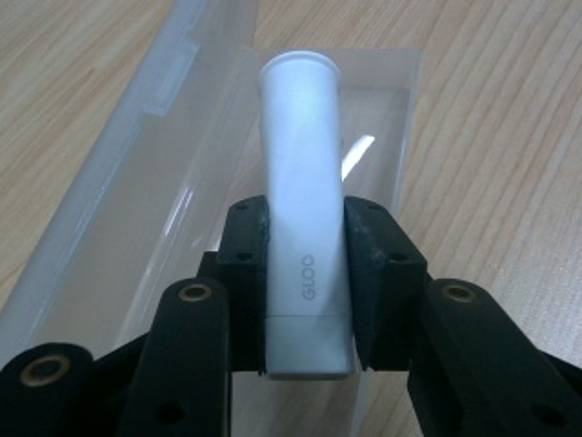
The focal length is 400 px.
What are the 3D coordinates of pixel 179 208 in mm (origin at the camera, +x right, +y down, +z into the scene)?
(-48, -4, 165)

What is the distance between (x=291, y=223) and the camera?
0.311ft

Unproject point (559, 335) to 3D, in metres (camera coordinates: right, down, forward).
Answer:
(0.079, 0.035, 0.121)

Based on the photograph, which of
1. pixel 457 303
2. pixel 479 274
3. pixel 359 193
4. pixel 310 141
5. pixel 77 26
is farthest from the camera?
pixel 77 26

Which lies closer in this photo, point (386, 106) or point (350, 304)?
point (350, 304)

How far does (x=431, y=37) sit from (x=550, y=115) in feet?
0.207

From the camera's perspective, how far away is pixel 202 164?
0.174 meters

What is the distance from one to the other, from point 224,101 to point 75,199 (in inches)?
5.15

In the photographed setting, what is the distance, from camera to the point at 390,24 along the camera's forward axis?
194 millimetres

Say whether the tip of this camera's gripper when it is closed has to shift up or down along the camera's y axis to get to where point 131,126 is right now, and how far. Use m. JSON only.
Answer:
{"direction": "up", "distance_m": 0.024}

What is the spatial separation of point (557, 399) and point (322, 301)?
0.045m

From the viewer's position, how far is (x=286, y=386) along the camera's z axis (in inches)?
5.00

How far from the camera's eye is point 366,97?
0.572ft

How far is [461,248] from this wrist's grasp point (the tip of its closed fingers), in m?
0.060

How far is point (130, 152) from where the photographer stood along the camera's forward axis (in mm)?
70

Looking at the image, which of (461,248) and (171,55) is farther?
(461,248)

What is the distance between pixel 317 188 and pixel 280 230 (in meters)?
0.014

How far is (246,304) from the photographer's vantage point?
7.7 centimetres

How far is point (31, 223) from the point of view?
179 millimetres

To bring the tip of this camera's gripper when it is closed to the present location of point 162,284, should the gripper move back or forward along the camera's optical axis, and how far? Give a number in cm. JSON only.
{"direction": "forward", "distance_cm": 3.7}

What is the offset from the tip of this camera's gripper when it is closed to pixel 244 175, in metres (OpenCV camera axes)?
(-0.023, -0.026, 0.053)

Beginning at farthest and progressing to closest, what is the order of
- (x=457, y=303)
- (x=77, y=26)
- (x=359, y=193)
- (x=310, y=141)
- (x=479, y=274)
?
(x=77, y=26), (x=359, y=193), (x=479, y=274), (x=310, y=141), (x=457, y=303)

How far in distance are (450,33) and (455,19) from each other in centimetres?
1.0

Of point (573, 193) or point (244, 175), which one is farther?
point (244, 175)

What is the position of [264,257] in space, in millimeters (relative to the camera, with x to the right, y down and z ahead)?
(-6, 9, 86)

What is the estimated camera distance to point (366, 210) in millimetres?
96

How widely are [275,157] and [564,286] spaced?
3.90 inches
